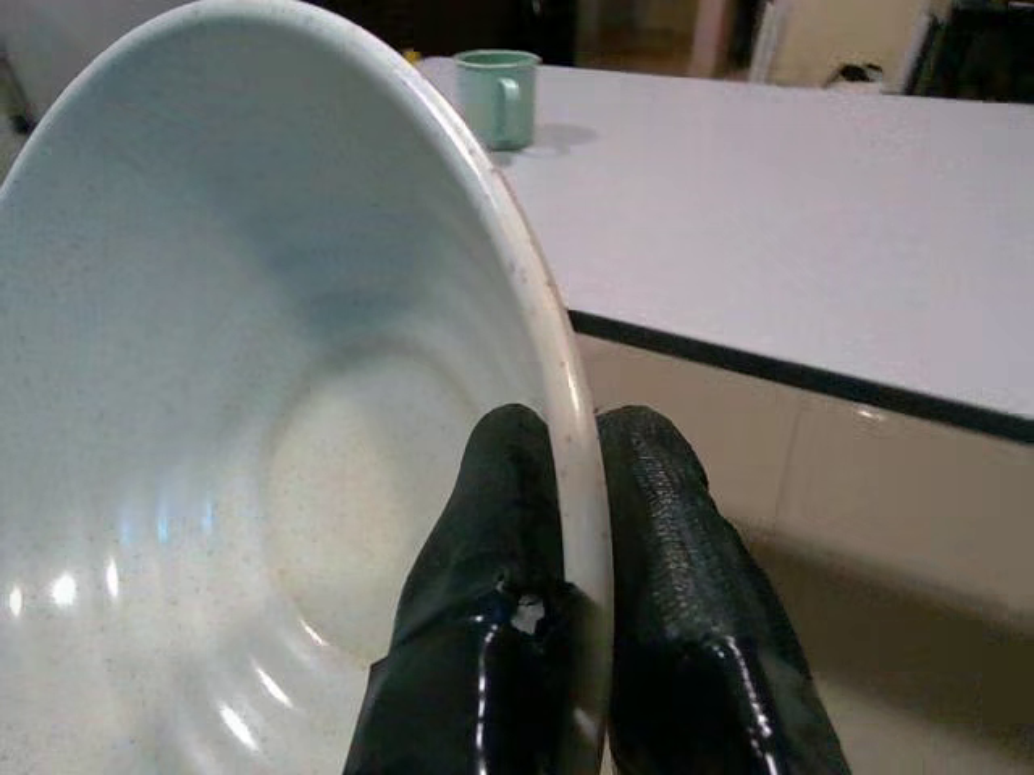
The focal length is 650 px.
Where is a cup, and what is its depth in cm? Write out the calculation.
Location: (496, 128)
Opposite edges: (461, 100), (533, 100)
Size in pixels = 533 - 461 = 72 px
Physical size: about 6.3 cm
Distance = focal length * physical size / size in pixels = 650 * 6.3 / 72 = 56.9 cm
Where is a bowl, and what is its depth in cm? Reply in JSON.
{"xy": [275, 278], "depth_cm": 13.2}
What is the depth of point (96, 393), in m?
0.143
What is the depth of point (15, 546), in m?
0.141
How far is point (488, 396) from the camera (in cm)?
10.4
